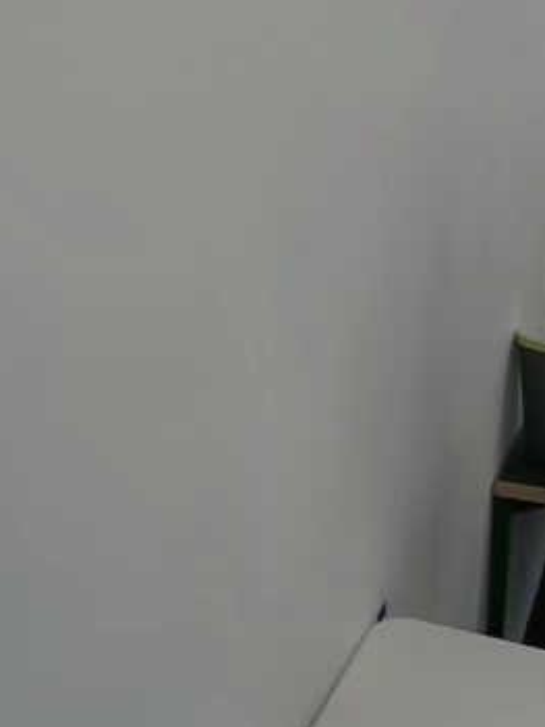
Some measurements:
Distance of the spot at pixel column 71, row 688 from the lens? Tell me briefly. Looks like 427 millimeters.
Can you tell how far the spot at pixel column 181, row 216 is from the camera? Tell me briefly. It's 460 millimeters away.
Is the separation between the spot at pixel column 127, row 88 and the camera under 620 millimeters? yes
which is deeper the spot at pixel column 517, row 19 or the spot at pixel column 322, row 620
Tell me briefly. The spot at pixel column 517, row 19 is more distant.
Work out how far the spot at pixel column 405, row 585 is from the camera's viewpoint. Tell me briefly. It's about 1013 millimeters away.
